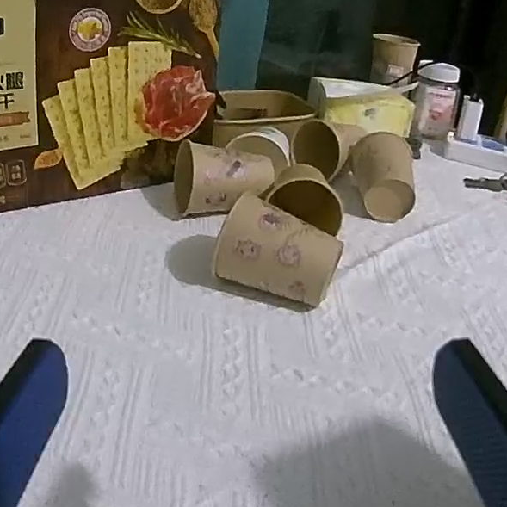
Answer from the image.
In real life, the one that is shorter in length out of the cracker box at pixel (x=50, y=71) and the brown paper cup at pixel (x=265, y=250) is the brown paper cup.
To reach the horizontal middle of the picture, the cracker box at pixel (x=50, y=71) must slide right.
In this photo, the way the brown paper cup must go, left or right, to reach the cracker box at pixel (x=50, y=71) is left.
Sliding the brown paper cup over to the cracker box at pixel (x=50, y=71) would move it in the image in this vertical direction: up.
